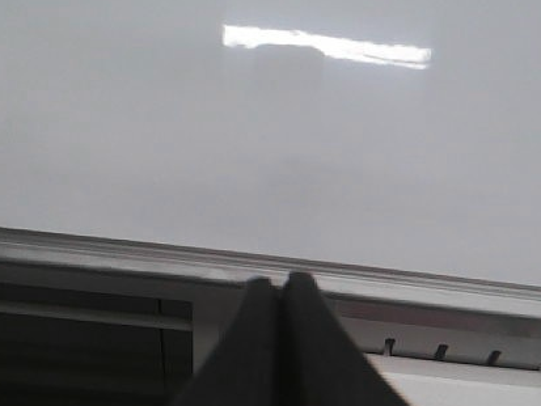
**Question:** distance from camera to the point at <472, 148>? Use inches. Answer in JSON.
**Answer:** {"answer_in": 14.1}

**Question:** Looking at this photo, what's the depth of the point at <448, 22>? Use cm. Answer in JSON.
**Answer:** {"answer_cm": 33.9}

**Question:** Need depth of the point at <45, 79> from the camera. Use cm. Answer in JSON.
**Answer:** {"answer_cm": 36.2}

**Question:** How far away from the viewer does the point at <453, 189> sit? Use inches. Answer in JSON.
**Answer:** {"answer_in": 14.4}

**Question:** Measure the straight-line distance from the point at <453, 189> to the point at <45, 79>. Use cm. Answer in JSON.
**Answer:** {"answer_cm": 24.0}

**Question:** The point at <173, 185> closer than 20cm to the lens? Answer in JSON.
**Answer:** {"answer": false}

